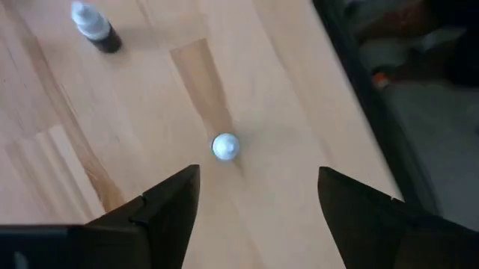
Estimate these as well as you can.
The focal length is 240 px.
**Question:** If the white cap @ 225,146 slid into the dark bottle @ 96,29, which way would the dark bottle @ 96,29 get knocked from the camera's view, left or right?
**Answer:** Left.

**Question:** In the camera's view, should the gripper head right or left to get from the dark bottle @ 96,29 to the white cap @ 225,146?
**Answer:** Right.

